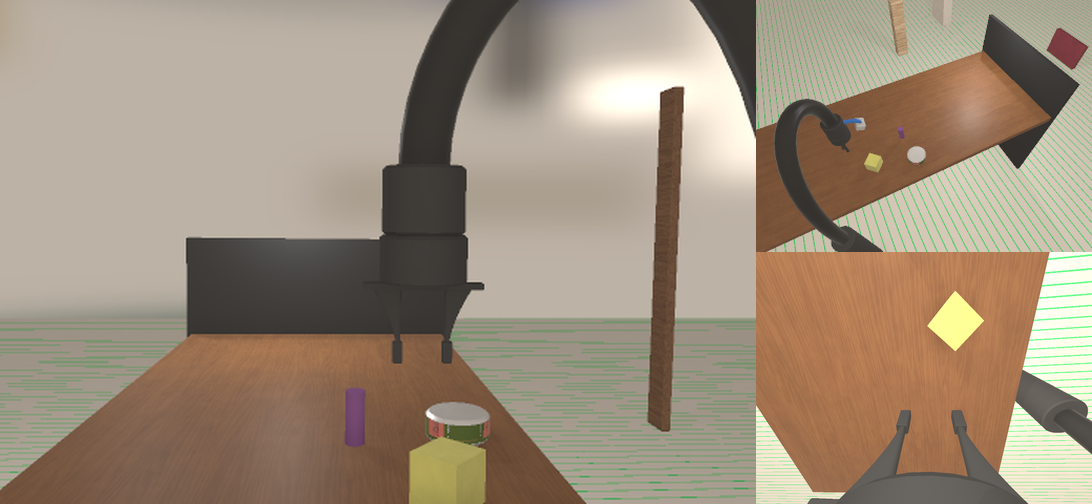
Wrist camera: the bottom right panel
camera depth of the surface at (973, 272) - 21.2 centimetres
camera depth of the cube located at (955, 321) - 18.9 centimetres
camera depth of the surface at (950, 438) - 35.0 centimetres
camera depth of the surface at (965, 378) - 28.2 centimetres
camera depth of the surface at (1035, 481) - 133.8 centimetres
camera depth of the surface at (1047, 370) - 88.9 centimetres
